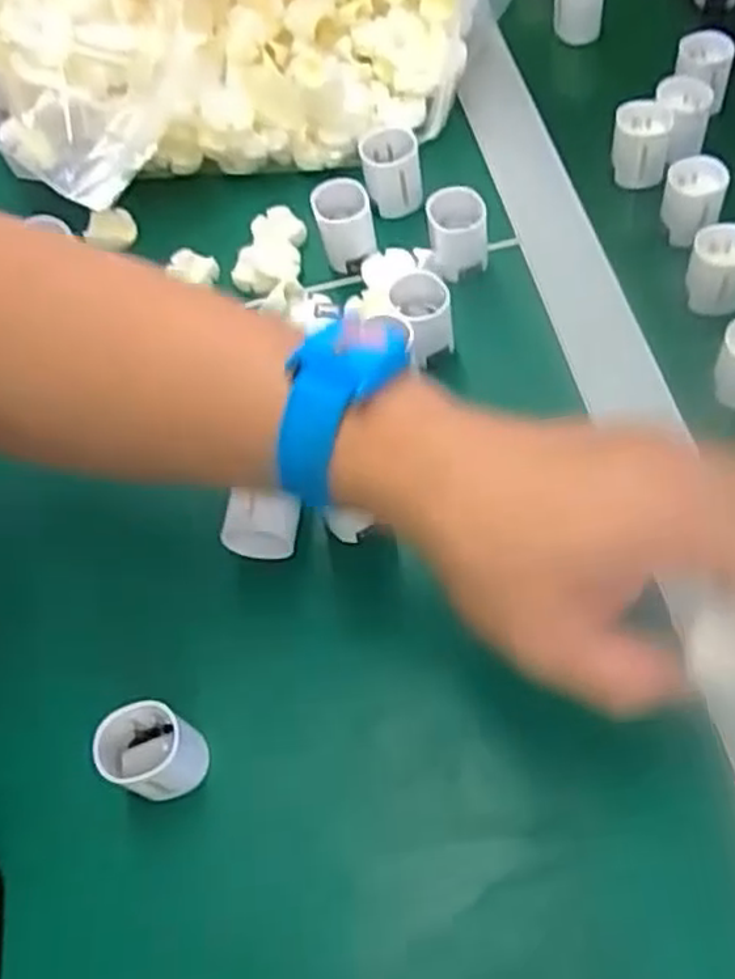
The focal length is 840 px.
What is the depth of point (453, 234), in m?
0.414
